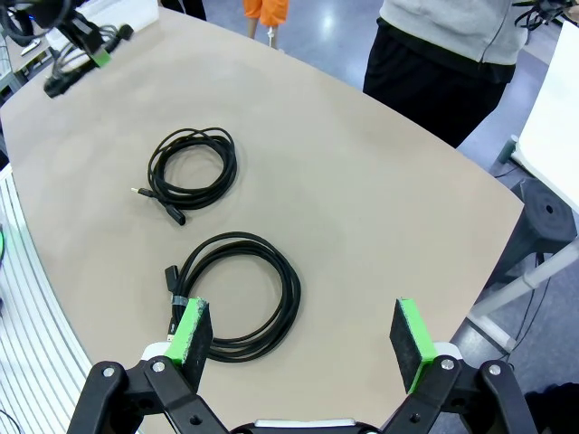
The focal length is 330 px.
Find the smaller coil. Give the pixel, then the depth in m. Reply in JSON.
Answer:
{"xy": [192, 168], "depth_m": 0.483}

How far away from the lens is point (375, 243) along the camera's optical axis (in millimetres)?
410

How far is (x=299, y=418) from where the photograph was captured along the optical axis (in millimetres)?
319

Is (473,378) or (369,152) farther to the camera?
(369,152)

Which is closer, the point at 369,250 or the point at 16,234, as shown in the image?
the point at 369,250

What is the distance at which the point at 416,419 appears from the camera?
0.072 metres

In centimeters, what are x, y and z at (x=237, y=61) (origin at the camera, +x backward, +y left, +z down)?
(-61.1, 11.0, -33.6)

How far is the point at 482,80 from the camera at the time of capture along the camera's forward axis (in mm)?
561

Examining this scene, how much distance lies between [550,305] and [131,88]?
1.704 m

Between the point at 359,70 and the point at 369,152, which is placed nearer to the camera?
the point at 369,152

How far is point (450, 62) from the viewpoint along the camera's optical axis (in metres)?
0.553

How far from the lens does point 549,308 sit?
1101 mm

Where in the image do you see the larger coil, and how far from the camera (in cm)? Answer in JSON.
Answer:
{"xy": [245, 295], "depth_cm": 38.8}

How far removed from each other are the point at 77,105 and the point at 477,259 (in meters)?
0.827

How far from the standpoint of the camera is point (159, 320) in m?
0.377

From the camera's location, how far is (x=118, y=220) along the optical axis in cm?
44.8

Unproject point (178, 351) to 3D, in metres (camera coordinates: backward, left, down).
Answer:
(-0.101, 0.038, 0.042)

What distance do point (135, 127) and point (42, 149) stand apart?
0.246 metres

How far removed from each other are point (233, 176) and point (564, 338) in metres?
1.526
